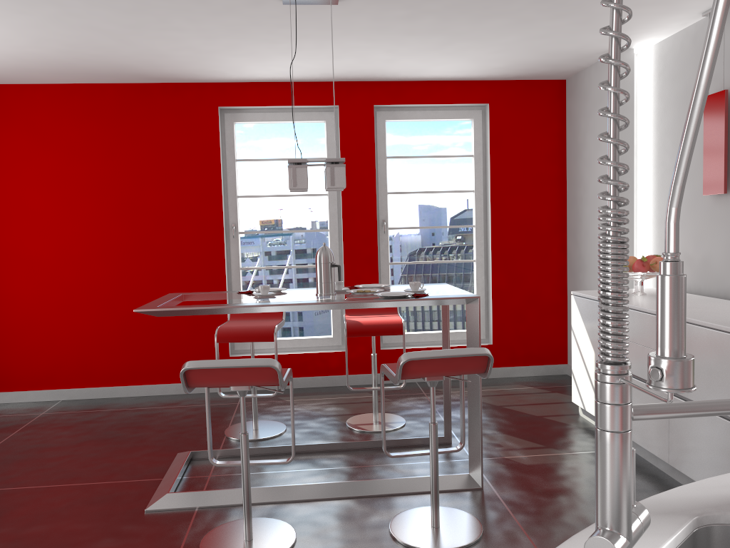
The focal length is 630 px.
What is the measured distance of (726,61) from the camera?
3737 millimetres

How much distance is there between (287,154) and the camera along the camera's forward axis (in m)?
5.45

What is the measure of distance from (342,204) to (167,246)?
151 cm

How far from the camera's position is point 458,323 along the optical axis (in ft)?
18.7

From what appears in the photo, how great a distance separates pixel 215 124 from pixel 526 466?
3597 millimetres

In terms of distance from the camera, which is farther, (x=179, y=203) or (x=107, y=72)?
(x=179, y=203)

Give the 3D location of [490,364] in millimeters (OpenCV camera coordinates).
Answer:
(517, 376, 2612)

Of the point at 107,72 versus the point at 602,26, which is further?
the point at 107,72

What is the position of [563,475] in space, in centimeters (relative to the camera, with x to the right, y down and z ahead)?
(107, 108, 340)

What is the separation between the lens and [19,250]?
5.19m

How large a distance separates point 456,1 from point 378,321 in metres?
2.01

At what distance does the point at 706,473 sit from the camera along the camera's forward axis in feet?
9.73

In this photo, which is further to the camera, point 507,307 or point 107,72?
point 507,307

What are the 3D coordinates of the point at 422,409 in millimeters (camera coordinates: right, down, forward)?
(429, 1009, 4722)

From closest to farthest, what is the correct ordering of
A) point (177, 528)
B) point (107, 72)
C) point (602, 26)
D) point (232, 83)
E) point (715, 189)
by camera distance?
point (177, 528) < point (715, 189) < point (602, 26) < point (107, 72) < point (232, 83)

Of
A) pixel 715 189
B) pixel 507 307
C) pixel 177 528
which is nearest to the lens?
pixel 177 528

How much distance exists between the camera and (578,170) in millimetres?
5325

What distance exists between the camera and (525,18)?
12.6 feet

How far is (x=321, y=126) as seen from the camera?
547cm

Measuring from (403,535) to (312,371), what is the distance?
2.80 meters

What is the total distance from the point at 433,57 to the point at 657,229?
6.71 feet

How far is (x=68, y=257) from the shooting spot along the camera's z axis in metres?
5.23

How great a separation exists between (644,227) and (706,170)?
898mm
